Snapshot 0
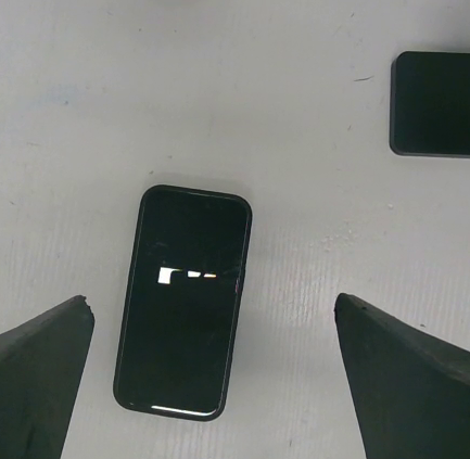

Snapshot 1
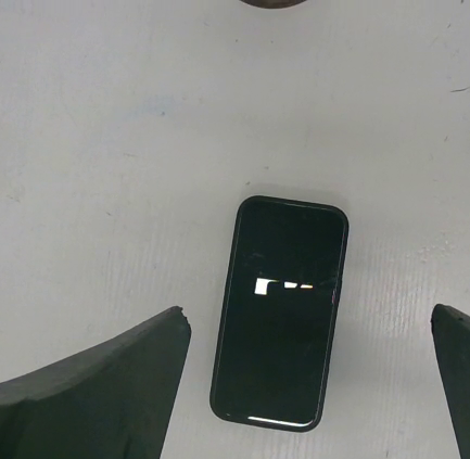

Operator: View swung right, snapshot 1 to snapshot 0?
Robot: yes
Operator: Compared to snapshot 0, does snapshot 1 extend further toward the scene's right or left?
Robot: left
